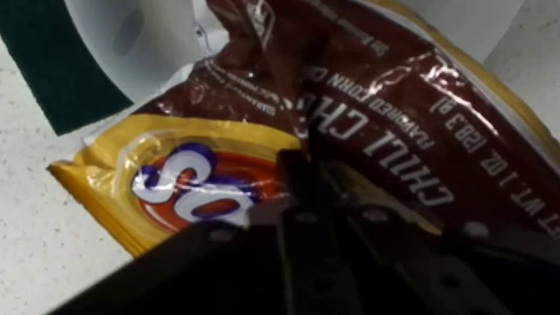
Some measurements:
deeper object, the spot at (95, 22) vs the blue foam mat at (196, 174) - Can't see any blue foam mat
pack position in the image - (348, 107)
